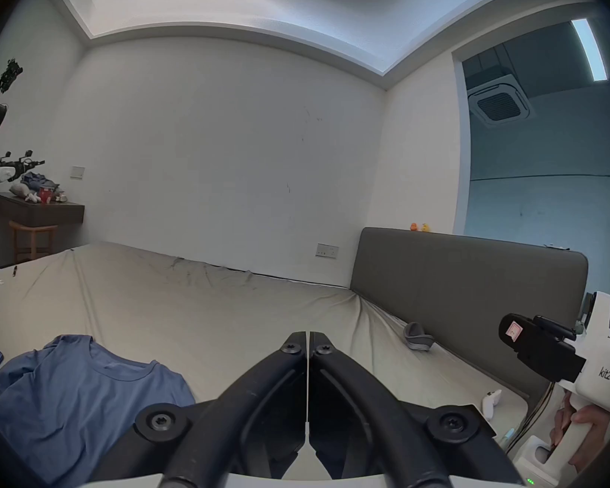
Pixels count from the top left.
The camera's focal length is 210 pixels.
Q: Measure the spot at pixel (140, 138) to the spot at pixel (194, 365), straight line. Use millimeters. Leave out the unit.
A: 1608
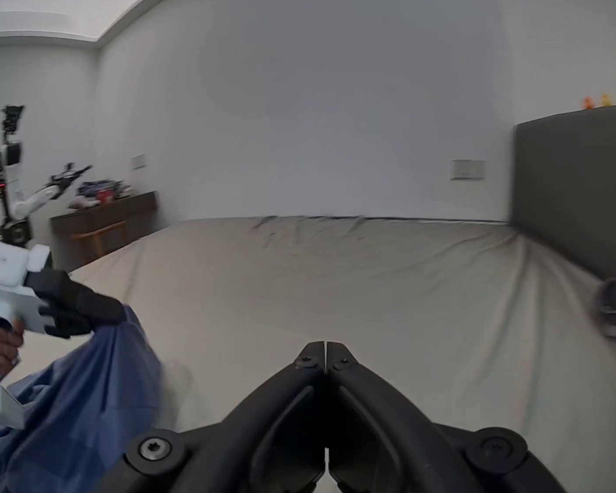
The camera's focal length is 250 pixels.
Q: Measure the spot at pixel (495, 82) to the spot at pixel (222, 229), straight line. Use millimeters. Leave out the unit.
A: 1607
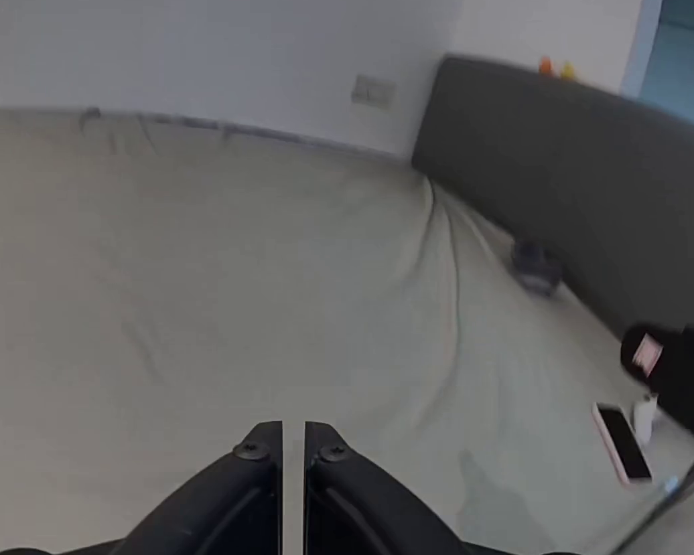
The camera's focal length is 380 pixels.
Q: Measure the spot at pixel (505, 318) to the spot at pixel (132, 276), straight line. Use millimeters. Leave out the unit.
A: 625
